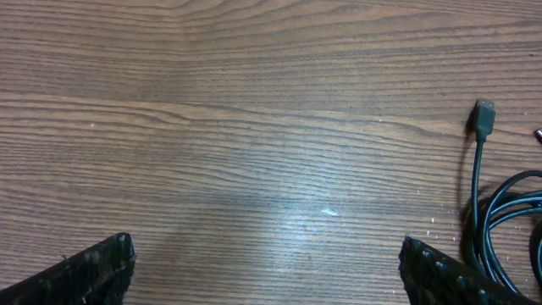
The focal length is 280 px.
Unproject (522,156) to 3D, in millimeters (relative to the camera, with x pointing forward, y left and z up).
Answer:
(231, -213, -3)

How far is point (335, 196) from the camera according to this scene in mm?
210

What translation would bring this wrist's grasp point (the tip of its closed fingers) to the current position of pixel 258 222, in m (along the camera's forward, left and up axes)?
(0.105, 0.009, -0.017)

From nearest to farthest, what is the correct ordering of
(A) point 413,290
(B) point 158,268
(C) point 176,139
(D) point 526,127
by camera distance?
(A) point 413,290 → (B) point 158,268 → (C) point 176,139 → (D) point 526,127

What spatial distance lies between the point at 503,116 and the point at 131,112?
31.9 centimetres

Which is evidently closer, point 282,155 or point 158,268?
point 158,268

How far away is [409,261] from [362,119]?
158 millimetres

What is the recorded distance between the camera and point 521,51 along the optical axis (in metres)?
0.265

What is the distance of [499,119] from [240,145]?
0.228 meters

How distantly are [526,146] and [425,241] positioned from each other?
0.129m

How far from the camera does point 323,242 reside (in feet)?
0.653

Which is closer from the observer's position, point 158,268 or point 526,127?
point 158,268

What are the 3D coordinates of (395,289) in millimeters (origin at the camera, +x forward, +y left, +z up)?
(193, -87, -96)

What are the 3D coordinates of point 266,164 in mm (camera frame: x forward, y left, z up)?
(213, 4, -9)

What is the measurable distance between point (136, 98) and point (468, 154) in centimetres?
27.9

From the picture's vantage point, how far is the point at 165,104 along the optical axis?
22.3 cm

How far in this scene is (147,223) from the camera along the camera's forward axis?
0.195 meters

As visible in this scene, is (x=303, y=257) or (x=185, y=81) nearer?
(x=303, y=257)

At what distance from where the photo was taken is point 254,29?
0.252m

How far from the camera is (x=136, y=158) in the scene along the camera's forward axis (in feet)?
0.683

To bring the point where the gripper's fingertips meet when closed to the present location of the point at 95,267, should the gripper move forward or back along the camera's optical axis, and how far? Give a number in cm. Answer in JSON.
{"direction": "back", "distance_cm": 2.2}

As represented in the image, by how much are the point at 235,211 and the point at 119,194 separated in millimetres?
85

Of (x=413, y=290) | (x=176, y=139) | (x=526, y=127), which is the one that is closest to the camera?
(x=413, y=290)

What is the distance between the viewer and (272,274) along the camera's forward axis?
190 mm

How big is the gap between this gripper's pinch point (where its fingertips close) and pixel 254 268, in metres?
0.107

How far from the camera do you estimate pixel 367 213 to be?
20.7cm

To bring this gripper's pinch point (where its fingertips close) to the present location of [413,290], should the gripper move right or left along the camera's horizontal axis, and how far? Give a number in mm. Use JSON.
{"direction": "right", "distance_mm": 47}
